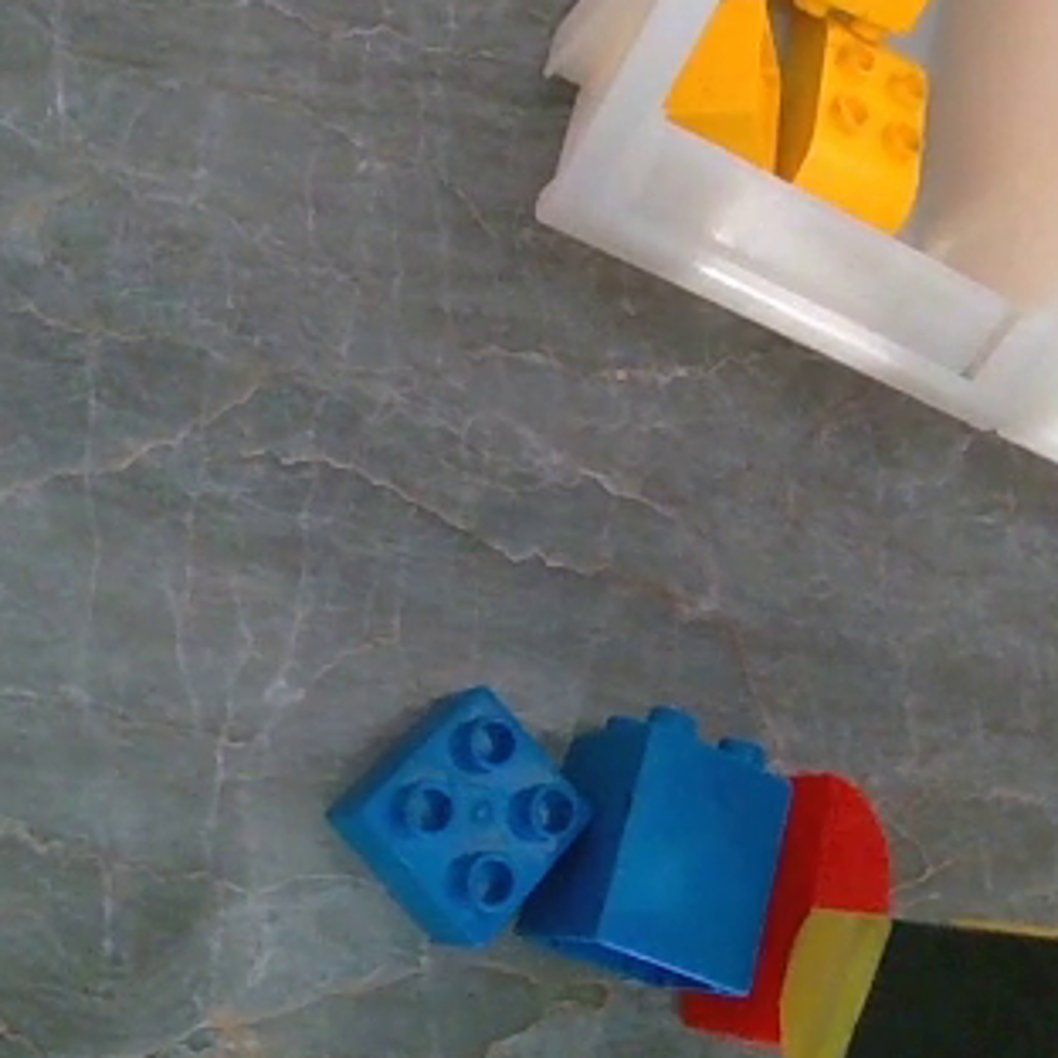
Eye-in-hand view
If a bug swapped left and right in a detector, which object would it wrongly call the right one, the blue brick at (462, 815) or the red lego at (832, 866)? The blue brick.
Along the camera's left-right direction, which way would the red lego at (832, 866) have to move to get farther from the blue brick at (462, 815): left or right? Right.
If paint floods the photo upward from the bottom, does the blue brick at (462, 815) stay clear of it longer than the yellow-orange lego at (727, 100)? No.
